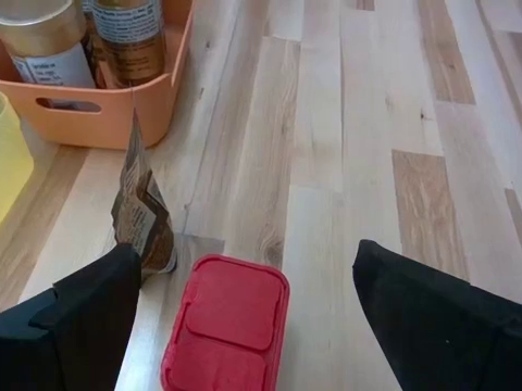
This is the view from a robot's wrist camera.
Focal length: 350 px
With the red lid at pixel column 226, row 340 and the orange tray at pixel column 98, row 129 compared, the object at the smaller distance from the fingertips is the red lid.
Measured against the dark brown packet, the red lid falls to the right in the image.
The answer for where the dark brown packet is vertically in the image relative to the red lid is up.
